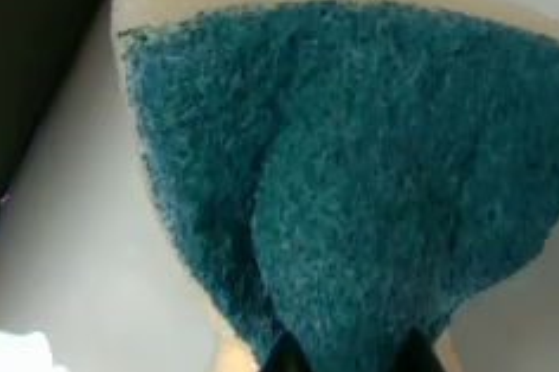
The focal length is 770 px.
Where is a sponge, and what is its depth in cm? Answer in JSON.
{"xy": [373, 124], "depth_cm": 8.9}
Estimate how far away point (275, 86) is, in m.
0.088
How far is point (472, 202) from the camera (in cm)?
9.5
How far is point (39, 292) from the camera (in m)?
0.148
